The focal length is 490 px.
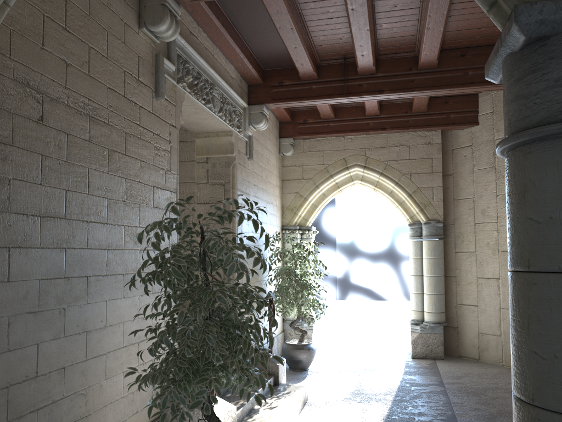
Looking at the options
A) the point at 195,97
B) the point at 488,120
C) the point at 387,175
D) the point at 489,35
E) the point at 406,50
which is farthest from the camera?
the point at 387,175

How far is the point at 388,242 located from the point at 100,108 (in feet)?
20.8

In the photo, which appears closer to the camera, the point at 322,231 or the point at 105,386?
the point at 105,386

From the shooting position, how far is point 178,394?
2109 mm

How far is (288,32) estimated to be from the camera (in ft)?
13.1

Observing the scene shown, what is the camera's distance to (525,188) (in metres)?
0.87

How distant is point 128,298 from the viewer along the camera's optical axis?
2.79 metres

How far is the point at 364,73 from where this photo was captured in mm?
4908

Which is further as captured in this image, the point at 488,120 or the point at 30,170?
the point at 488,120

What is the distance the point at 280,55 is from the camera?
4.83m

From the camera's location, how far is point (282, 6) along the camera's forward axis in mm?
3576

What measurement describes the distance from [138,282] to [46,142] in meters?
1.04

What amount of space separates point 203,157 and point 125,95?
2.00 m

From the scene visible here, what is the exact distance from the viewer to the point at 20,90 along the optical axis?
78.9 inches

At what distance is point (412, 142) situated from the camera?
6377 millimetres

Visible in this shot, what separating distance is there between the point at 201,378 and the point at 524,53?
1750 millimetres

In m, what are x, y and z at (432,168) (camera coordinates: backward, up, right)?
(-6.31, 0.84, 1.97)

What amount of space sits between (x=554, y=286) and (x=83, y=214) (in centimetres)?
214

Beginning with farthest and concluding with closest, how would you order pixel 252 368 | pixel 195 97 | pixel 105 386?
pixel 195 97 → pixel 105 386 → pixel 252 368

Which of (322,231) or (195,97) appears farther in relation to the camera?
(322,231)

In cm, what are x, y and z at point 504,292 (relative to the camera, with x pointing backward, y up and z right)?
(-574, -69, 264)

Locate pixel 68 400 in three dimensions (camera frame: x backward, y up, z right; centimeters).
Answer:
(-226, -77, -99)

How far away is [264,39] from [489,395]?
3.92 m
